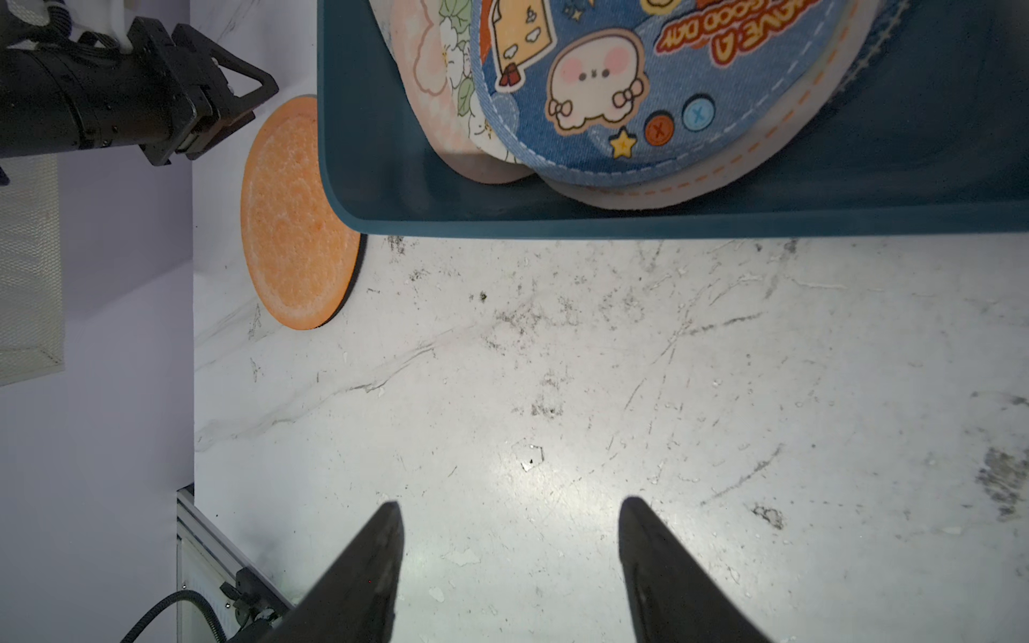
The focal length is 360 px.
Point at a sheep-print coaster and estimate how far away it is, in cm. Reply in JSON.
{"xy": [619, 90], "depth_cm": 17.7}
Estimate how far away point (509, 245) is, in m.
0.25
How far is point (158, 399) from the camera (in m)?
0.53
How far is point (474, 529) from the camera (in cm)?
27.6
